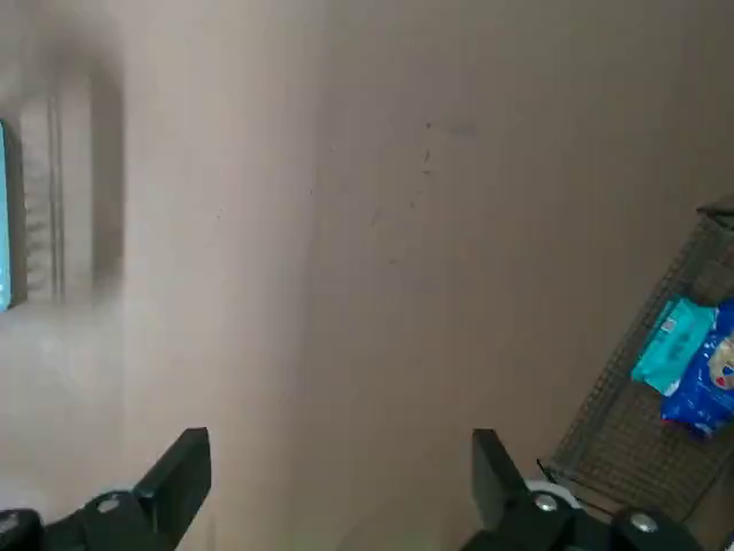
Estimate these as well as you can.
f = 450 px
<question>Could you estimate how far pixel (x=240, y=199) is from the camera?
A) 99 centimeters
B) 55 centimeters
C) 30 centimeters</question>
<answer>B) 55 centimeters</answer>
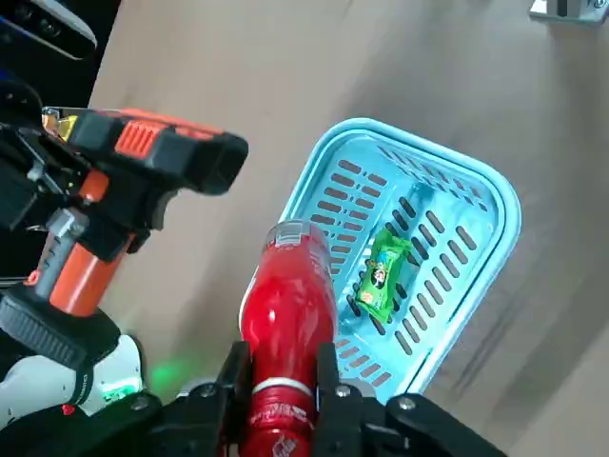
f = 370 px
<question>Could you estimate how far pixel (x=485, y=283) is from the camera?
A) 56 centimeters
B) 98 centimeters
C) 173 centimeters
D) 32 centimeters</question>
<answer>D) 32 centimeters</answer>
